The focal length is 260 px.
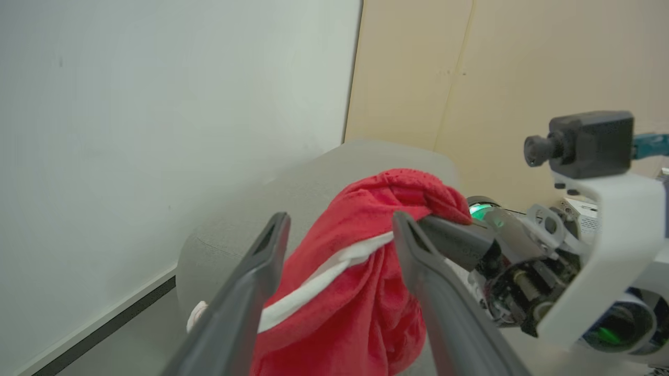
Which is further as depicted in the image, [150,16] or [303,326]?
[150,16]

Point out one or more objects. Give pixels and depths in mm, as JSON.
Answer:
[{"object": "clothing", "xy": [356, 271], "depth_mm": 150}, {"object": "seat", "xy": [292, 194], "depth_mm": 641}]

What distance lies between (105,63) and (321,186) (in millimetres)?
524

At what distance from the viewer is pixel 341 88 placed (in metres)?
1.584

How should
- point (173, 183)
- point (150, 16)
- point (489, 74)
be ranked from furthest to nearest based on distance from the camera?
point (489, 74)
point (173, 183)
point (150, 16)

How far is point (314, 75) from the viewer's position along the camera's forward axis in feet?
4.075

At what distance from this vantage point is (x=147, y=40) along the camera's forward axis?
1.718 ft

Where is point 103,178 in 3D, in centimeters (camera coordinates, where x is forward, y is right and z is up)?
(51.7, -48.8, 4.7)

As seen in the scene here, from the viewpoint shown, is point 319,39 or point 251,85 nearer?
point 251,85

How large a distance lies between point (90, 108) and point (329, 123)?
3.975 feet

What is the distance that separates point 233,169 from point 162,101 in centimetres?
33.1

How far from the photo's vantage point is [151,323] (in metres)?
0.662

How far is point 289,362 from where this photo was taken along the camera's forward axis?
0.514ft

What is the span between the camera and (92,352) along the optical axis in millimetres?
564

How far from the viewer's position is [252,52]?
32.30 inches

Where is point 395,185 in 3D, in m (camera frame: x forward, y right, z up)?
(0.168, 0.040, 0.010)

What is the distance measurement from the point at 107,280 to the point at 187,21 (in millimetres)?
648

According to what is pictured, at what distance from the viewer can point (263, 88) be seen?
0.924 metres
